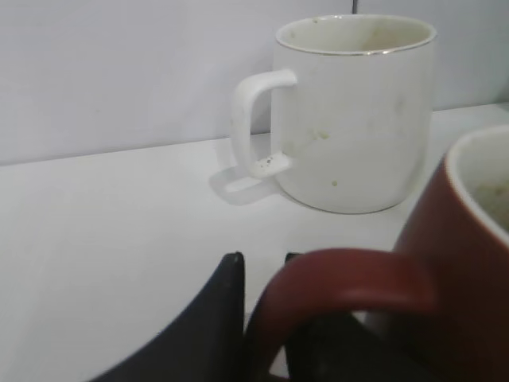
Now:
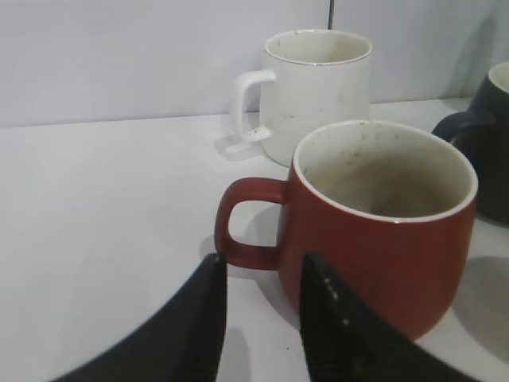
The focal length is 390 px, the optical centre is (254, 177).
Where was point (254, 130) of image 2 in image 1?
[267, 160]
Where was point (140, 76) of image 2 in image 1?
[103, 95]
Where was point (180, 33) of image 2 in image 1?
[154, 32]
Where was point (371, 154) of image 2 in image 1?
out of view
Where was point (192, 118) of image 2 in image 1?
[178, 147]
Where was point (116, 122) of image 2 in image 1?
[74, 159]
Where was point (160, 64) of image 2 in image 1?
[129, 76]
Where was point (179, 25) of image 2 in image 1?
[151, 22]
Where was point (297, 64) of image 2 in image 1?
[331, 54]
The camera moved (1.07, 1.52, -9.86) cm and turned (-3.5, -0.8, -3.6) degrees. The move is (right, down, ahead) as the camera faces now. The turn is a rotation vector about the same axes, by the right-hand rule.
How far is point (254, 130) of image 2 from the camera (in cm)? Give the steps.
Same point in image 1: (267, 160)
Lens distortion: small
Corrected for the turn = (267, 160) rotated by (3.5, 0.8, 3.6) degrees = (274, 137)
Parallax in x = 274 - 254 = 20 px
Pixels from centre = 274 - 254 = 20 px
Depth = (focal length * move right - pixels from centre * move ahead) / parallax = (390 * 1.07 - 20 * (-9.86)) / 20 = (417.3 - (-197.2)) / 20 = 614.5 / 20 = 30.7 cm
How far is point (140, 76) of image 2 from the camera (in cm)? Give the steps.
Same point in image 1: (103, 95)
Lens distortion: small
Corrected for the turn = (103, 95) rotated by (3.5, 0.8, 3.6) degrees = (113, 61)
Parallax in x = 113 - 140 = -27 px
Pixels from centre = 113 - 254 = -141 px
Depth = (focal length * move right - pixels from centre * move ahead) / parallax = (390 * 1.07 - (-141) * (-9.86)) / (-27) = (417.3 - 1390.26) / (-27) = -972.96 / (-27) = 36.0 cm
